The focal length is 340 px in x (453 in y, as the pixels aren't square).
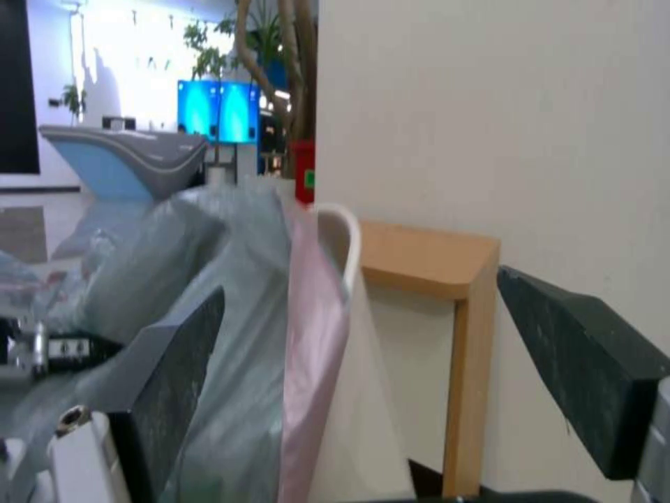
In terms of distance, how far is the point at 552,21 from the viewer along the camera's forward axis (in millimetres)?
569

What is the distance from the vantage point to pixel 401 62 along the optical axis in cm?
70.2

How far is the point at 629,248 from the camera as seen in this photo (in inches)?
21.81

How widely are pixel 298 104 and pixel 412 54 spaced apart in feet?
2.190

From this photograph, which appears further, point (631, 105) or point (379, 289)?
point (631, 105)

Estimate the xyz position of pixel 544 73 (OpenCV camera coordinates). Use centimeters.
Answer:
(35.9, -23.3, 58.3)

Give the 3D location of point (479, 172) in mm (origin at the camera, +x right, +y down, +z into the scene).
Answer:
(274, -117, 652)

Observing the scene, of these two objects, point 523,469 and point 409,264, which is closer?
point 409,264

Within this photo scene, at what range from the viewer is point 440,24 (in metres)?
0.657

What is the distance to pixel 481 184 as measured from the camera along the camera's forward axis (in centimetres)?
65.1

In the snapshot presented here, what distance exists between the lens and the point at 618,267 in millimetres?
564

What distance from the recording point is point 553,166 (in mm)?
592

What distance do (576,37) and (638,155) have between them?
174mm

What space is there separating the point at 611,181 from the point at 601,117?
0.079 m

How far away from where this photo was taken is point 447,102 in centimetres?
66.5

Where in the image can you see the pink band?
[315, 328]

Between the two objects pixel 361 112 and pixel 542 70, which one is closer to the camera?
pixel 542 70

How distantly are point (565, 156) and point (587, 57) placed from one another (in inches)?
4.70
